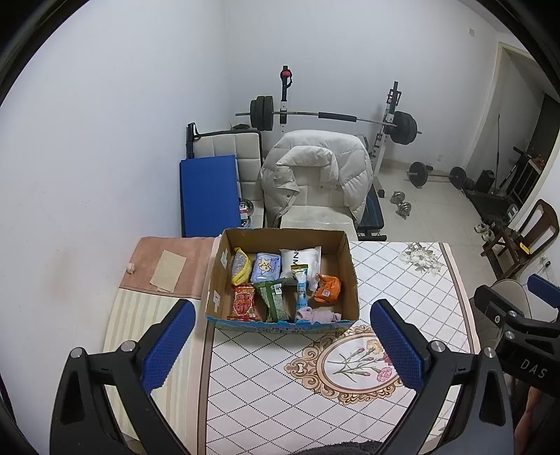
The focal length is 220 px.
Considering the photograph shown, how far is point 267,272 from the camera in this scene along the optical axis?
1.814 ft

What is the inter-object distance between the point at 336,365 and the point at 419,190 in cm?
220.8

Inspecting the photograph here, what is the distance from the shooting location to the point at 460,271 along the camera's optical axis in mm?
1323

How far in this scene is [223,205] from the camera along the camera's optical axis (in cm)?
100.1

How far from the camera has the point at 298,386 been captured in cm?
40.1

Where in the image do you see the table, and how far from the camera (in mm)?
(265, 385), 402 mm

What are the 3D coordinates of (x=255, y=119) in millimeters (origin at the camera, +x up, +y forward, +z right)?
(921, 1499, -204)

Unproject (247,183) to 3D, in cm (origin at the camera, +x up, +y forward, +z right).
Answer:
(29.2, 113.6, -18.5)

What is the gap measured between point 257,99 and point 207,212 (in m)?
1.089

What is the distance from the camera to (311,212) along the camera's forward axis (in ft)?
3.750

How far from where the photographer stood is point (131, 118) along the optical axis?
1.648ft

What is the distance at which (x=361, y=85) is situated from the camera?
4.932 ft

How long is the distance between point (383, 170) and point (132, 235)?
237.8 cm

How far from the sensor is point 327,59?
134.2 cm

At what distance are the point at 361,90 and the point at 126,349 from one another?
7.197 feet

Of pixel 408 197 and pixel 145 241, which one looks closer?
pixel 145 241

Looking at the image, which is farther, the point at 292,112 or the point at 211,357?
the point at 292,112

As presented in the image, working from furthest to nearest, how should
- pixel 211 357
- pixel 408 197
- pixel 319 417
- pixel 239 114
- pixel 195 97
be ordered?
pixel 408 197, pixel 239 114, pixel 195 97, pixel 211 357, pixel 319 417

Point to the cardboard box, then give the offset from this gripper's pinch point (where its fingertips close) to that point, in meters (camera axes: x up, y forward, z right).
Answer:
[344, 266], offset (-0.040, 0.403, 0.164)
